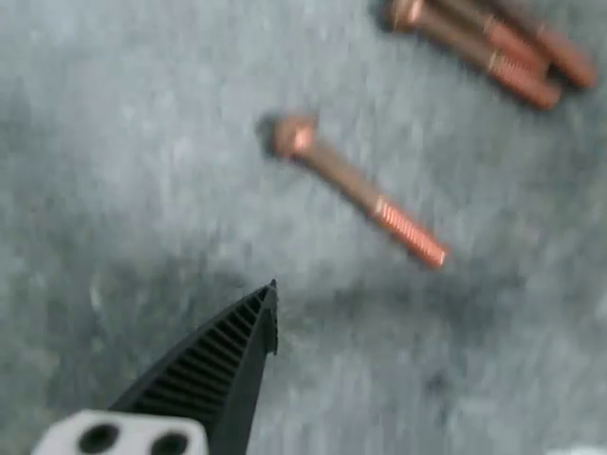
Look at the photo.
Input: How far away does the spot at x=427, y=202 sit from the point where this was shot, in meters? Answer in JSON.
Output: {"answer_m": 0.158}
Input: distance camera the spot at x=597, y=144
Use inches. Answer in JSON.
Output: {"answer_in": 6.5}
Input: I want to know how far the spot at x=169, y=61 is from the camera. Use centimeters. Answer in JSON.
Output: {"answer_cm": 16.9}
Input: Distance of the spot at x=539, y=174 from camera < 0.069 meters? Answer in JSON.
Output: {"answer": false}
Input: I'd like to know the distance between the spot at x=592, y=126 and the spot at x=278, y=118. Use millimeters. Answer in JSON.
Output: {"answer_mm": 122}
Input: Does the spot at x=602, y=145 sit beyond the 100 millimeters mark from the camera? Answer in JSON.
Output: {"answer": true}
